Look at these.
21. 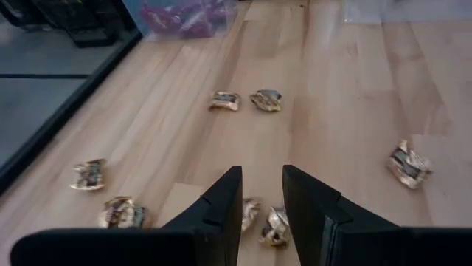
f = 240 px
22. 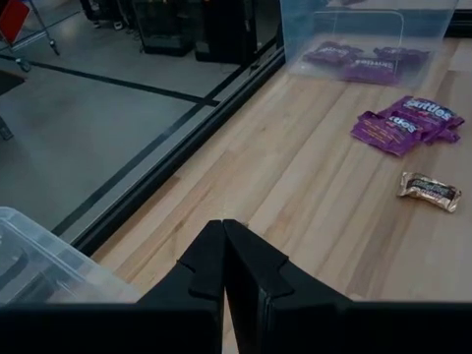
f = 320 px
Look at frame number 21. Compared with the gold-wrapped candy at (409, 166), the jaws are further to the left in the image.
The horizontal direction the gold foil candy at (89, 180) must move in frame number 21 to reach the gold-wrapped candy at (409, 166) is right.
